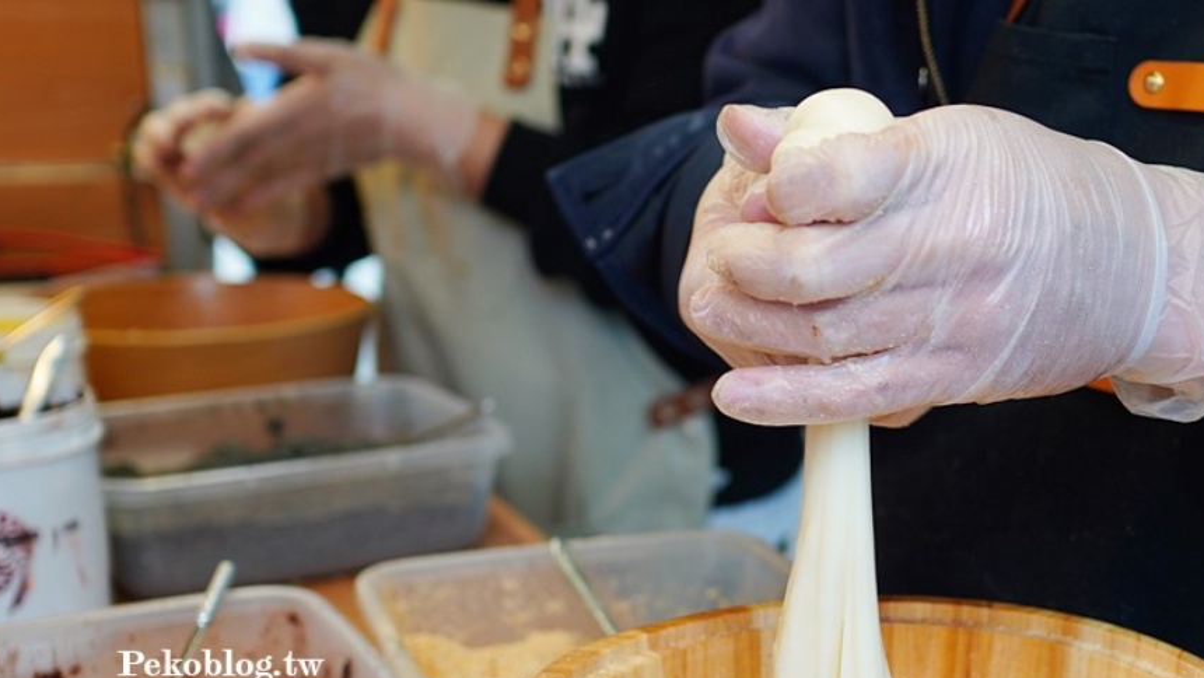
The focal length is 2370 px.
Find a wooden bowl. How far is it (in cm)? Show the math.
Pixel: (214, 332)
Endpoints: (87, 338), (363, 325)
Apparent span = √((363 - 87)² + (338 - 325)²) = 276 px
Actual span ≈ 15.8 cm
Depth = focal length × actual span / apparent span = 2370 × 15.8 / 276 = 135.7 cm
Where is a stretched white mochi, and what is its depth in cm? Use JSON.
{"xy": [850, 675], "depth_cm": 73.3}
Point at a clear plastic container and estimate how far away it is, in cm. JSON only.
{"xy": [532, 628], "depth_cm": 102.6}
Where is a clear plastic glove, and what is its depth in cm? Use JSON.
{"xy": [969, 273], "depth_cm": 67.5}
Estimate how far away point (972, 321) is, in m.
0.684
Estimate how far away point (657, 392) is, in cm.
144.1
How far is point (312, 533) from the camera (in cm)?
113.6
